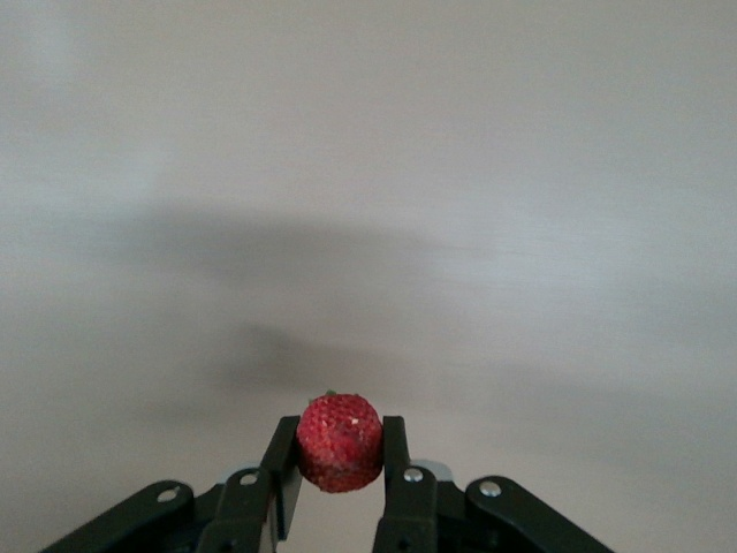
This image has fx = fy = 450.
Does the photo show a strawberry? Yes
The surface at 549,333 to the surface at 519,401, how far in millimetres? 45 millimeters
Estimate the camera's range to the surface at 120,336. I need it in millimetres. 272 millimeters
